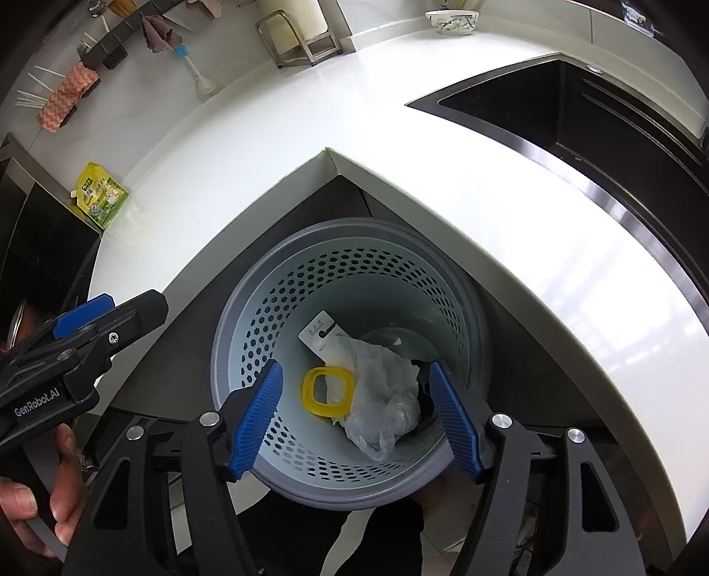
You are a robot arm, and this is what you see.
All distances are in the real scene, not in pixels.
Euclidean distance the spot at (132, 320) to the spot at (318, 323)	30 cm.
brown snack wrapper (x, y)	Can't see any brown snack wrapper.
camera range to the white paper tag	38 cm.
